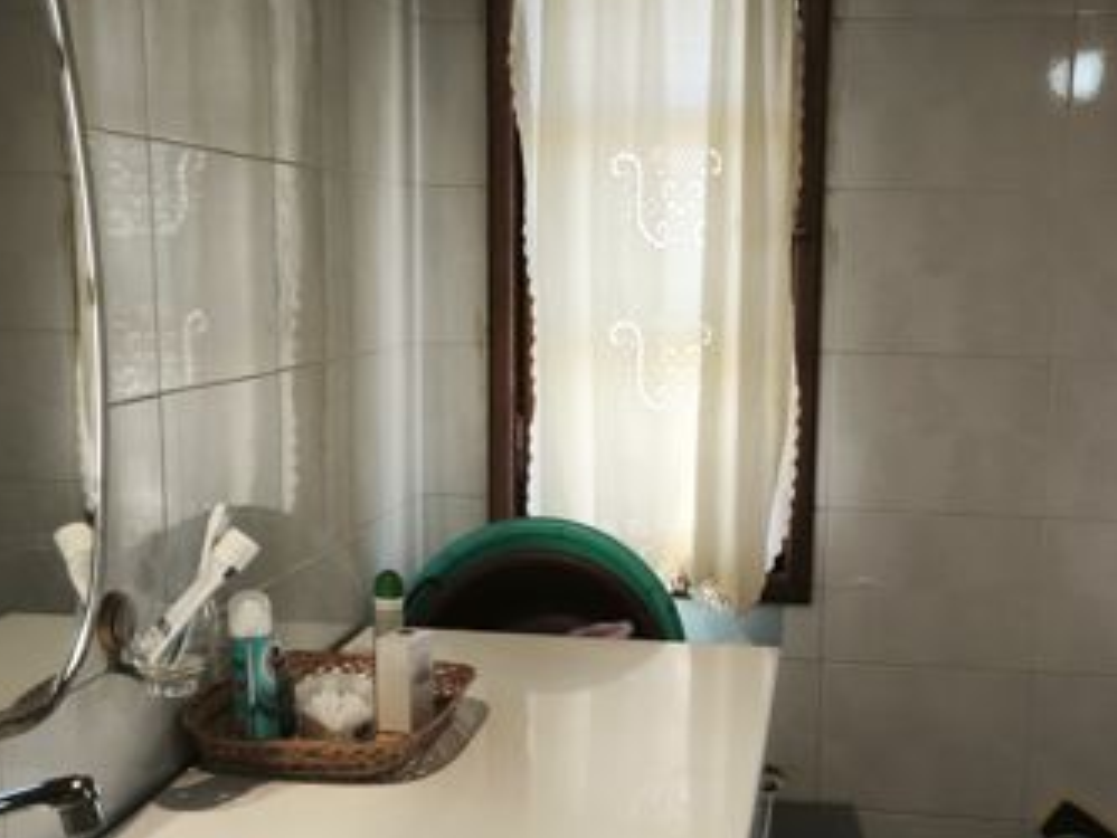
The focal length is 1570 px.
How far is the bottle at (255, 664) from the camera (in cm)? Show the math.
Opposite edges: (246, 589), (264, 740)
True size ≈ 17.5 cm
Apparent size = √((264 − 246)² + (740 − 589)²) = 152 px
Depth = focal length × true size ÷ apparent size = 1570 × 17.5 ÷ 152 = 180.8 cm
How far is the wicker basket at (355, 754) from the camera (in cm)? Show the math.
Opposite edges: (178, 717), (462, 717)
True size ≈ 33.4 cm
Apparent size = 462 − 178 = 284 px
Depth = focal length × true size ÷ apparent size = 1570 × 33.4 ÷ 284 = 184.6 cm
